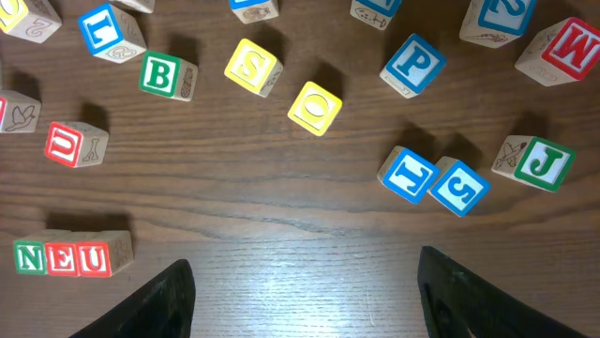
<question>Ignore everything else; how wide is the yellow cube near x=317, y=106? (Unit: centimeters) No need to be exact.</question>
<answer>3 cm</answer>
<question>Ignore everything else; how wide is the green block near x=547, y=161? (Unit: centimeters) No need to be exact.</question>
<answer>3 cm</answer>
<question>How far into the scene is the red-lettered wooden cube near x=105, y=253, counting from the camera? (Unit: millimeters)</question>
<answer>252 mm</answer>
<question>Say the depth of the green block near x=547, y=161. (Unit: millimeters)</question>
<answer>200 mm</answer>
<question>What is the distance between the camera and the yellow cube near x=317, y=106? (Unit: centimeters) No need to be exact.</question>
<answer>21 cm</answer>
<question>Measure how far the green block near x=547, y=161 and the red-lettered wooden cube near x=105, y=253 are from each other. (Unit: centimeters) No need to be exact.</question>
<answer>34 cm</answer>
